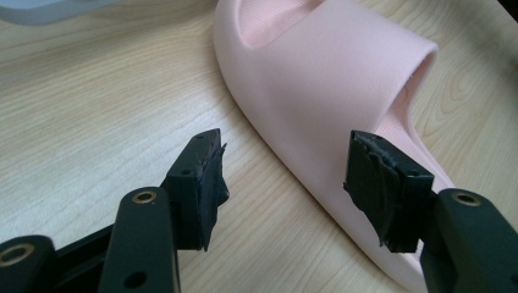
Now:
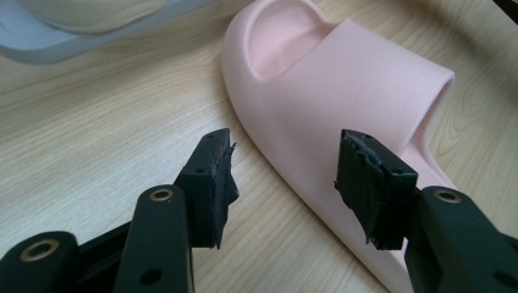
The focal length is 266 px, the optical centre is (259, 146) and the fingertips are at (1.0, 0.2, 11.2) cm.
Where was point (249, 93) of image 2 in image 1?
[239, 61]
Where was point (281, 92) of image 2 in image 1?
[270, 60]
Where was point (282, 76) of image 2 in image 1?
[271, 44]
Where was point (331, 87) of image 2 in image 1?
[318, 55]
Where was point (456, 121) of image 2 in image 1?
[443, 104]
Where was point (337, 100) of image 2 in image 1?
[323, 68]
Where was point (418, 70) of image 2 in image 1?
[401, 40]
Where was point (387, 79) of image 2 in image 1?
[372, 48]
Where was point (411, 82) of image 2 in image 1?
[393, 51]
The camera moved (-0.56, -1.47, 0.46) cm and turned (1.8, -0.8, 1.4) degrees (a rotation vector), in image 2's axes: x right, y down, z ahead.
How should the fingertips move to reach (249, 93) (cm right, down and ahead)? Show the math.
Match in image 1: (239, 61)
Lens distortion: small
Corrected for the turn = (239, 61) rotated by (-1.8, 0.8, -1.4) degrees = (241, 71)
Disparity in y = 71 - 93 = -22 px
Pixels from centre = 71 - 146 = -75 px
Depth = (focal length * move down - pixels from centre * move ahead) / disparity = (266 * (-1.47) - (-75) * 0.46) / (-22) = (-391.02 - (-34.5)) / (-22) = -356.52 / (-22) = 16.2 cm
Right of the camera = (x - centre x) * depth / focal length = (249 - 259) * 16.2 / 266 = -0.6 cm
Down from the camera = (y - centre y) * depth / focal length = (93 - 146) * 16.2 / 266 = -3.2 cm
From the fingertips = (right, down, depth) - fingertips = (-0.6, -3.2, 16.2) - (1.0, 0.2, 11.2) = (-1.6, -3.4, 5.0) cm
Between the fingers? no
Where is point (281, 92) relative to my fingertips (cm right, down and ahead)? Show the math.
Match in image 1: (270, 60)
Lens distortion: small
Corrected for the turn = (270, 60) rotated by (-1.8, 0.8, -1.4) degrees = (272, 69)
Disparity in y = 69 - 92 = -23 px
Pixels from centre = 69 - 146 = -77 px
Depth = (focal length * move down - pixels from centre * move ahead) / disparity = (266 * (-1.47) - (-77) * 0.46) / (-23) = (-391.02 - (-35.42)) / (-23) = -355.6 / (-23) = 15.5 cm
Right of the camera = (x - centre x) * depth / focal length = (281 - 259) * 15.5 / 266 = 1.3 cm
Down from the camera = (y - centre y) * depth / focal length = (92 - 146) * 15.5 / 266 = -3.1 cm
From the fingertips = (right, down, depth) - fingertips = (1.3, -3.1, 15.5) - (1.0, 0.2, 11.2) = (0.3, -3.3, 4.3) cm
Between the fingers? no
